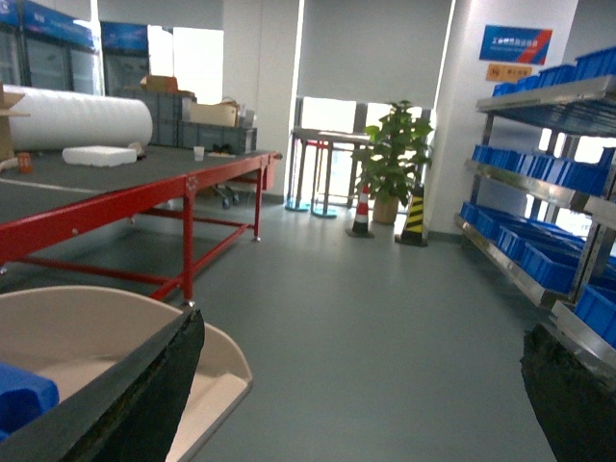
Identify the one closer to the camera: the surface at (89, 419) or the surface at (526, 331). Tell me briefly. I'd say the surface at (89, 419).
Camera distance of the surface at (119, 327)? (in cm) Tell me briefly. It's about 30 cm away.
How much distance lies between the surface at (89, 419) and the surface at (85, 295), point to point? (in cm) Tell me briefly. 27 cm
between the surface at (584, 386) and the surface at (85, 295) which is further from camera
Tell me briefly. It's the surface at (85, 295).
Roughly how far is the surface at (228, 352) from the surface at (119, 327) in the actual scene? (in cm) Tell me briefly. That's roughly 9 cm.
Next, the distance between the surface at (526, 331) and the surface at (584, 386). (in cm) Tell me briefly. It's about 2 cm.
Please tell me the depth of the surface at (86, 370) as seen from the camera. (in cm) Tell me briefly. It's 28 cm away.
